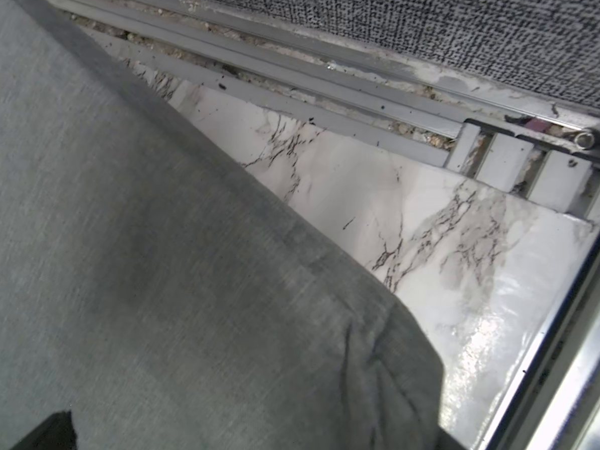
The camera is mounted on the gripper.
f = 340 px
Operator: Using depth, how far is point (x=383, y=210) from point (x=535, y=388), in centimeters?
Robot: ~12.1cm
Operator: Of point (x=103, y=440) and point (x=432, y=171), is the latter farther from the camera? Write 1 for yes and 0 for no.
Robot: 1
Operator: Point (x=373, y=73) is how far from the camera, in centimeters?
Robot: ~25.9cm
Operator: what's the gap in depth from point (x=535, y=388) to point (x=580, y=105)
(Unit: centimeters)
Robot: ~3.6cm
Operator: Where along the depth axis is point (x=362, y=162), counting from the camera, in centimeters?
Robot: ~23.5cm
Operator: Where along the depth axis is point (x=383, y=210), counting from the camera, in centimeters?
Robot: ~22.9cm
